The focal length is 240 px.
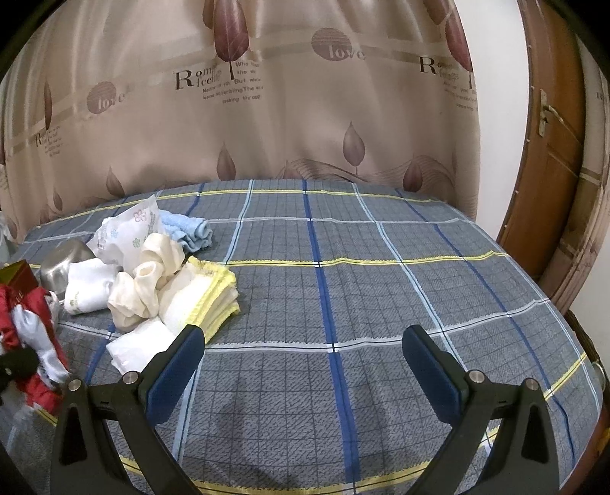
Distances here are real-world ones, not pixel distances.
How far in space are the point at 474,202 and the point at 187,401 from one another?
0.581 meters

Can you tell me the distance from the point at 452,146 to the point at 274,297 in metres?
0.483

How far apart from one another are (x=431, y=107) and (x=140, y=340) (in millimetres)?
600

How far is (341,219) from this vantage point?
35.6cm

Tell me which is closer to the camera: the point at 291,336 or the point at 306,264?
the point at 291,336

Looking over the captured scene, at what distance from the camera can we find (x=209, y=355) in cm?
16.0

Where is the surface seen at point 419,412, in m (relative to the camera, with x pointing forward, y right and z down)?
(0.118, 0.077, 0.103)

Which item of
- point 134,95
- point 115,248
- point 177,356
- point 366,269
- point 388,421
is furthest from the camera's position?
point 134,95

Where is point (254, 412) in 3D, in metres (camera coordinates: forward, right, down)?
(0.124, -0.031, 0.098)

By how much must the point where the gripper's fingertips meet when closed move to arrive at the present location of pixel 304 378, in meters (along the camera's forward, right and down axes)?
(0.018, -0.001, 0.046)

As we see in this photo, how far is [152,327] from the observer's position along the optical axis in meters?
0.157

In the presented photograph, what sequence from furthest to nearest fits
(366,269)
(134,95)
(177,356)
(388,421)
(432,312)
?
(134,95), (366,269), (432,312), (388,421), (177,356)

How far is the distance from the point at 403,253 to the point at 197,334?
0.868ft

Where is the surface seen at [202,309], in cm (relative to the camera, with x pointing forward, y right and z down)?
(16.3, -7.6, 3.8)

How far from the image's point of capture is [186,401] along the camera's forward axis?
0.124 m

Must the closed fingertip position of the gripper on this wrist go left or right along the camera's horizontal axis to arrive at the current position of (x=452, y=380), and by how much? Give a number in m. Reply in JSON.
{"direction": "right", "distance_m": 0.048}

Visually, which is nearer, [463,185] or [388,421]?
[388,421]

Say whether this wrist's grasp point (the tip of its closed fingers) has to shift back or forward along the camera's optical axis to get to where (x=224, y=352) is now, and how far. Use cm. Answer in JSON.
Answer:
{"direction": "forward", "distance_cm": 3.4}

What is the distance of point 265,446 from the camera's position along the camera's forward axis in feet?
0.342

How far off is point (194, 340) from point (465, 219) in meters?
0.480

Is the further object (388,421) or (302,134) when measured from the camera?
(302,134)

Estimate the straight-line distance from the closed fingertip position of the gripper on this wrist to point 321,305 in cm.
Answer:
8.2

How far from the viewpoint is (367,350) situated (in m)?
0.168

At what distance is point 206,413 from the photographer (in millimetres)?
119

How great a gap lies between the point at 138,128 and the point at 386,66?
52.5 centimetres

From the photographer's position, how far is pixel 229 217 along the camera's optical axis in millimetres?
354

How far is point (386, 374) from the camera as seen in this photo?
0.486ft
